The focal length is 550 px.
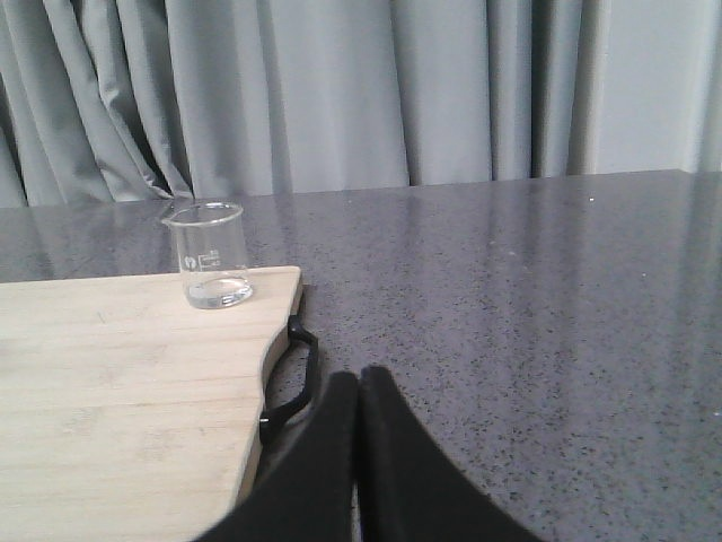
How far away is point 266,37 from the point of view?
714mm

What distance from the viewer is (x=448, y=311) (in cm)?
38.7

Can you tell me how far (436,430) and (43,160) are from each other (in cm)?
69.8

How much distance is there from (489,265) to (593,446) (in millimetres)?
225

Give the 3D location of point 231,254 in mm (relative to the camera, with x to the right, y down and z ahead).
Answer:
(-87, -3, 363)

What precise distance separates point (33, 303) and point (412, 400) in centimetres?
28.9

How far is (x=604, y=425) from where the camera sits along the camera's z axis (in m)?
0.264

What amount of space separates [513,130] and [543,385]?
497mm

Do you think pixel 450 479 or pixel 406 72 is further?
pixel 406 72

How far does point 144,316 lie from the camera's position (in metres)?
0.367

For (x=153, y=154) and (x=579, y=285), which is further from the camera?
(x=153, y=154)

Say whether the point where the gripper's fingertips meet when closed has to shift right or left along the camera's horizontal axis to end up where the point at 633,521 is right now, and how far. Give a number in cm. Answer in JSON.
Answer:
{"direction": "right", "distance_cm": 10.1}

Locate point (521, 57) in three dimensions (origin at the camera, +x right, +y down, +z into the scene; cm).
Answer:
(19.5, -25.1, 69.1)

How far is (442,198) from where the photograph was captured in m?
0.681

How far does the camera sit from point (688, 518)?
21.1 cm

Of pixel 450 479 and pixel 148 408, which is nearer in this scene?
pixel 450 479

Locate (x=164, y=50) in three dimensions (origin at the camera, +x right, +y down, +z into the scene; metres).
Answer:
(-0.251, -0.261, 0.697)

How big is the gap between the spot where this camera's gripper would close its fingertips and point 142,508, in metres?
0.137

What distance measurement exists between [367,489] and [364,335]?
0.893 feet

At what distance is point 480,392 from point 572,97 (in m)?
0.547

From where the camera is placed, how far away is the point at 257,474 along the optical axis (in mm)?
245

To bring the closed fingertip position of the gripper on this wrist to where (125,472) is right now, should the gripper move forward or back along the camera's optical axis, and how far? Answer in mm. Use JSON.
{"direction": "forward", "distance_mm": 109}

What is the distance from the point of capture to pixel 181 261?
363mm

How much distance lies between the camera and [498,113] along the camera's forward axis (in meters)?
0.719

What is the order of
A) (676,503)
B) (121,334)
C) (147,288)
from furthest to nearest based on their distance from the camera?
(147,288) → (121,334) → (676,503)

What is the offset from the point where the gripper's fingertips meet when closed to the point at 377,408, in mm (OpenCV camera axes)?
(1, -6, -23)

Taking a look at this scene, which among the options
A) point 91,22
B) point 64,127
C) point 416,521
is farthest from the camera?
point 64,127
